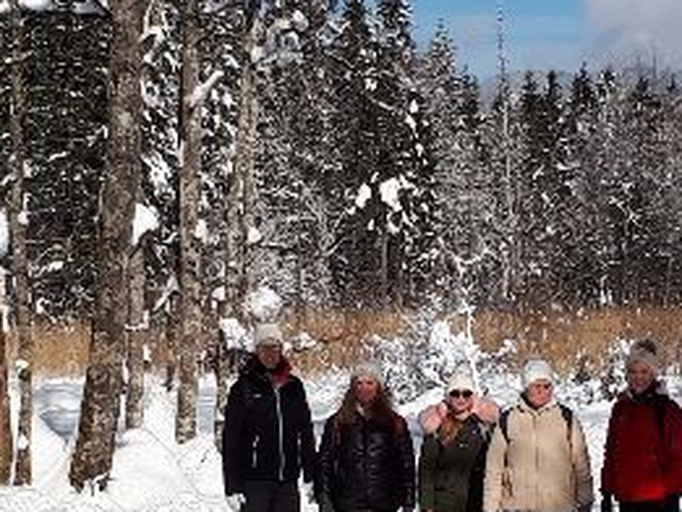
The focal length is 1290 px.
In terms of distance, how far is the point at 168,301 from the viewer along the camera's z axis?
30308mm

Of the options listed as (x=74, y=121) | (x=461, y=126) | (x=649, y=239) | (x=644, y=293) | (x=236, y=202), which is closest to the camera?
(x=236, y=202)

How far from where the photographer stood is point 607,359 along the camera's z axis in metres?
28.0

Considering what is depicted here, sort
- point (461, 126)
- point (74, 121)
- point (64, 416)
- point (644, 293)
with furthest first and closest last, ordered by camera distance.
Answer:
point (461, 126), point (644, 293), point (74, 121), point (64, 416)

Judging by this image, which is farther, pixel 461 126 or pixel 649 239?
pixel 461 126

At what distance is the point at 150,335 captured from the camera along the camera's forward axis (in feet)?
114

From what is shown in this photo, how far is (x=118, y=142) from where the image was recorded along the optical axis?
1274cm

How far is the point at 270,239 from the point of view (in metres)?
46.8

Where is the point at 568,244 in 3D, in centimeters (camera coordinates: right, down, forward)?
(1088, -55, 6144)

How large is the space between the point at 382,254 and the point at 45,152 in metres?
19.5

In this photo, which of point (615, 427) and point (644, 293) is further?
point (644, 293)

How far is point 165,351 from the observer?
114 ft

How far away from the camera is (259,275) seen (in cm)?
5122

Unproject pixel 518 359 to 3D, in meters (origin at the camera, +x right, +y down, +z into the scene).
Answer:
(4.03, 2.34, 29.00)

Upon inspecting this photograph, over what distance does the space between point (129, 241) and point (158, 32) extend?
2.61 metres

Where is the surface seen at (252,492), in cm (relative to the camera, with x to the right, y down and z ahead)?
(-67, 179, 971)

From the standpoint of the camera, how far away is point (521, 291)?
113 feet

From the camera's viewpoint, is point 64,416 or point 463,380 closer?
point 463,380

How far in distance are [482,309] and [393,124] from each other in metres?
20.2

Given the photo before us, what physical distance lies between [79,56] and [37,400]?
8576 millimetres

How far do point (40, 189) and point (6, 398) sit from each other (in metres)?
18.7

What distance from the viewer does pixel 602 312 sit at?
32730 mm

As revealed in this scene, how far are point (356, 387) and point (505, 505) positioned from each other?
1443mm
